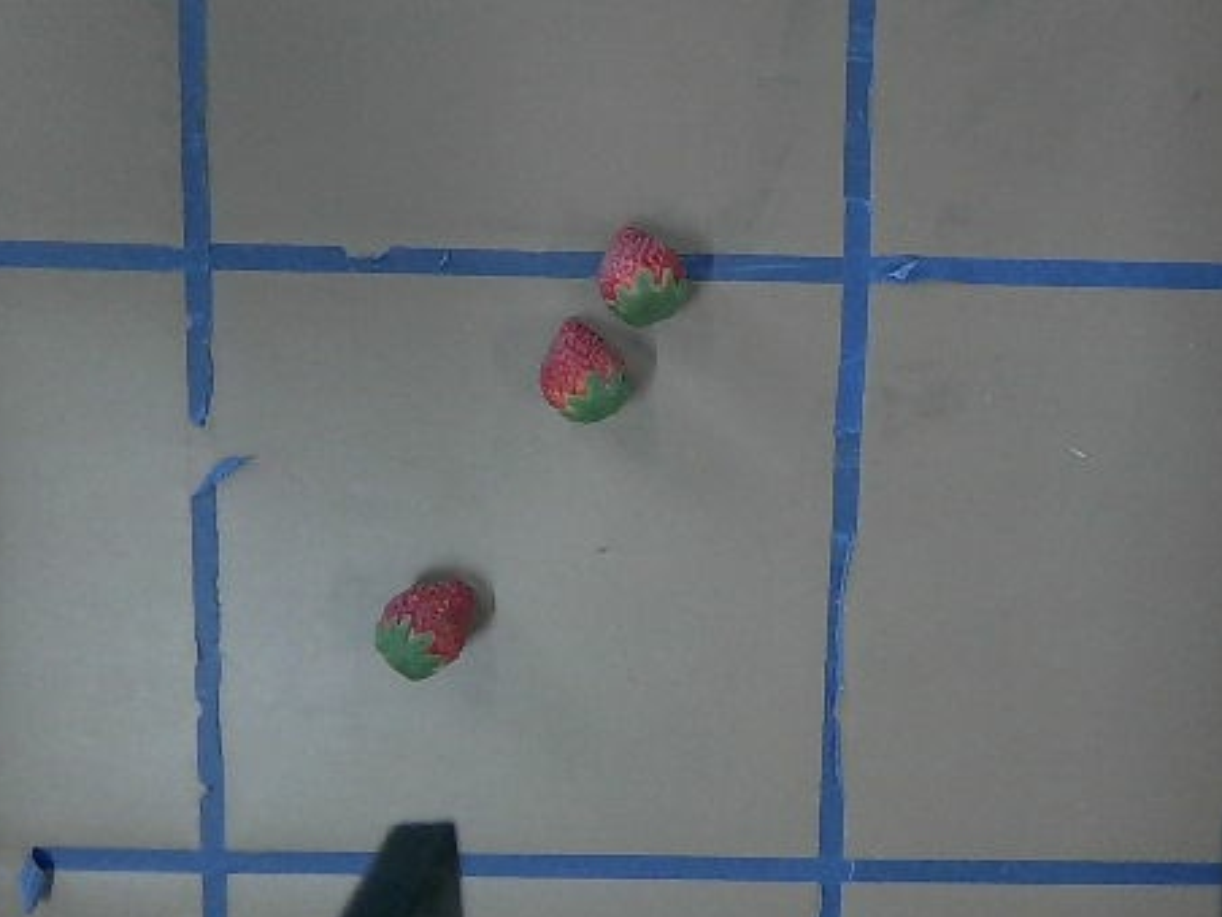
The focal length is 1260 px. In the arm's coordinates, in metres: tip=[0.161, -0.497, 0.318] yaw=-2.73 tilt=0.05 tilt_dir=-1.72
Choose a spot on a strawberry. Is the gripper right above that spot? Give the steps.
Strawberry: at (642, 277)
Going straight down, the gripper lands at: (759, 490)
Offset right in the picture ~ -0.040 m
Offset up in the picture ~ 0.080 m
Picture right, in the arm's axes = (cos(yaw), sin(yaw)) = (cos(-2.73), sin(-2.73)) = (-0.916, -0.400)
Picture up, in the arm's axes = (-sin(yaw), cos(yaw)) = (0.400, -0.916)
Move = offset right * picture right + offset up * picture up = -0.040 * (-0.916, -0.400) + 0.080 * (0.400, -0.916) = (0.069, -0.057) m
Goal = tip + move = (0.161, -0.497) + (0.069, -0.057) = (0.230, -0.554) m
Length of the move = sqrt(0.069**2 + (-0.057)**2) = 0.089 m
Lined up (within 0.02 m)? 0.089 >= 0.02, so no
